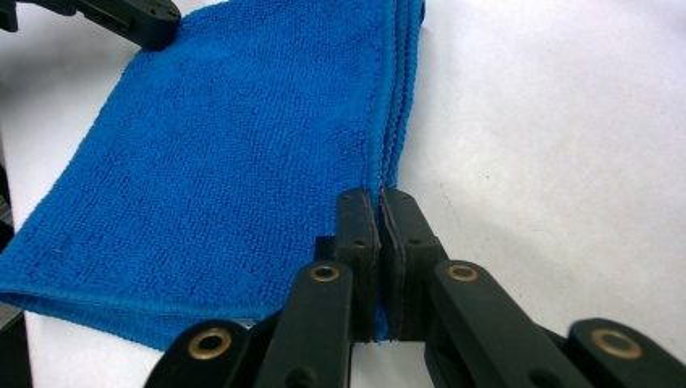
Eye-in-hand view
**Question:** Between the spot at pixel (x=214, y=41) and the spot at pixel (x=75, y=272), which is at greater depth?
**Answer:** My answer is the spot at pixel (x=214, y=41).

**Question:** Is the separation between the spot at pixel (x=164, y=180) and the camera under 0.064 meters? Reply YES or NO.
**Answer:** NO

**Question:** What's the depth to the cloth at pixel (x=245, y=162)? Answer in m.
**Answer:** I'd say 0.134 meters.

**Question:** I want to know how far the spot at pixel (x=214, y=41) is from the cloth at pixel (x=245, y=162). Answer in m.
**Answer:** I get 0.084 meters.

**Question:** In three-dimensional space, how far apart are the spot at pixel (x=75, y=272) and the spot at pixel (x=322, y=26)? Answer in m.
**Answer:** It comes to 0.138 meters.

**Question:** If I'm looking through this camera, how far away is the spot at pixel (x=322, y=26)? Answer in m.
**Answer:** Close to 0.161 meters.

**Question:** Give me the direct distance from the spot at pixel (x=164, y=180) to the spot at pixel (x=351, y=202). Answer in m.
**Answer:** They're about 0.090 meters apart.

**Question:** How far is the spot at pixel (x=162, y=167) from the spot at pixel (x=238, y=262)? Answer in m.
**Answer:** I'd say 0.066 meters.

